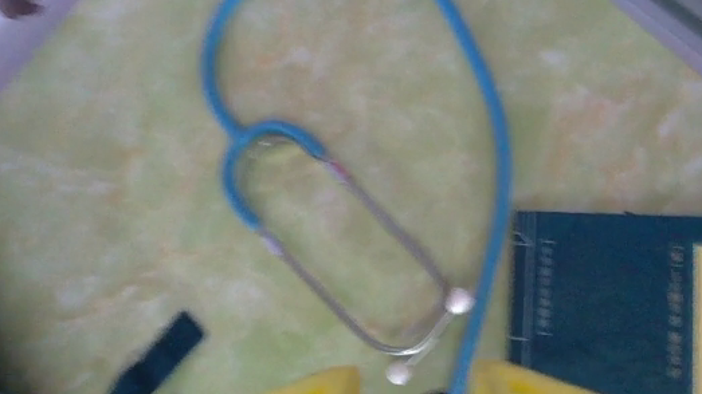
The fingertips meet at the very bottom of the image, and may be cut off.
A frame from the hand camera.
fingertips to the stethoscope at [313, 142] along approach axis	24 cm
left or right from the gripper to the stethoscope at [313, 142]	Left
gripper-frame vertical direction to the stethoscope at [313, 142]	Down
